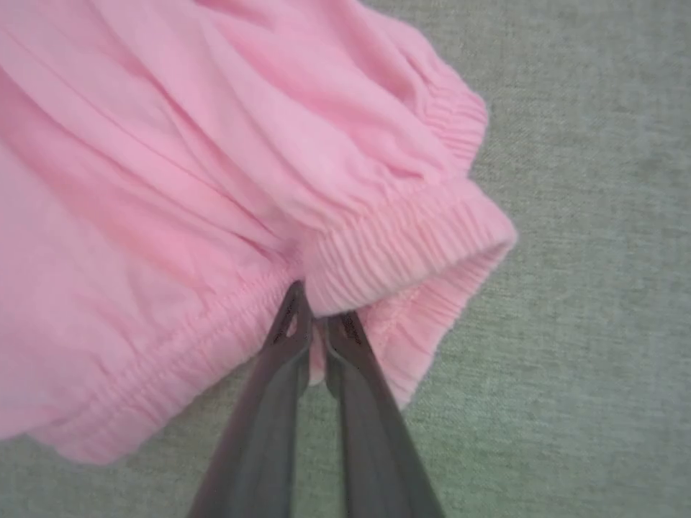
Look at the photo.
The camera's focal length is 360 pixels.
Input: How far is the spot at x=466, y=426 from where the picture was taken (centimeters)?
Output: 9.8 centimeters.
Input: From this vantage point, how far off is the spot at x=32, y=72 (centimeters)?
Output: 10.2 centimeters.
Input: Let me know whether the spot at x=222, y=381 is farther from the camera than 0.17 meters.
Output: No.
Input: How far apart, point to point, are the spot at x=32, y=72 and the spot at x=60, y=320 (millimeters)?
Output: 83 millimeters.
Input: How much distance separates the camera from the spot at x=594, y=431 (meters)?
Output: 0.098 meters.
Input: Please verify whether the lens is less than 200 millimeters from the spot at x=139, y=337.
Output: Yes.
